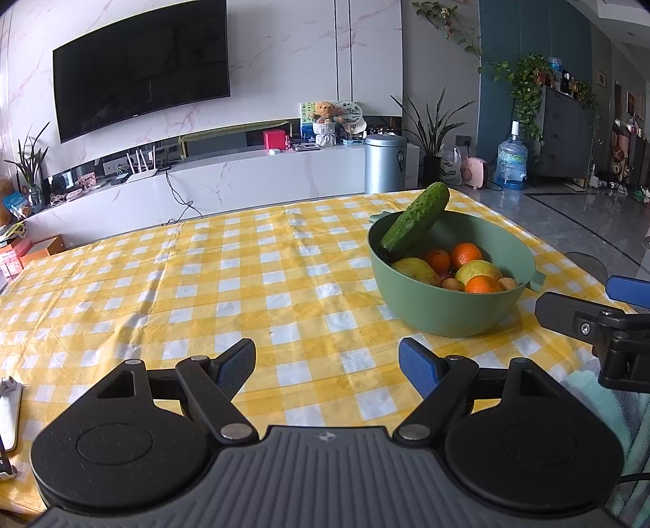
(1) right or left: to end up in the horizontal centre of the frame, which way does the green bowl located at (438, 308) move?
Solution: left
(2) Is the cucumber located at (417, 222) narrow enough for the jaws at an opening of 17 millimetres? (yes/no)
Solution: no
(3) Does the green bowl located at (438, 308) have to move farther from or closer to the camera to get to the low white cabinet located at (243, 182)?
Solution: farther
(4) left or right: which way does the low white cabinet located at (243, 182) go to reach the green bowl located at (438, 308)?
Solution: right
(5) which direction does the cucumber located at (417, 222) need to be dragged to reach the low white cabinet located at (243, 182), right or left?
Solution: left
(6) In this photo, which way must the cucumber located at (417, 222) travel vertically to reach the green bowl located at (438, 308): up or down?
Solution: down
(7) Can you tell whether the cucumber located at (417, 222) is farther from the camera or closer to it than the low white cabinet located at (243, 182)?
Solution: closer
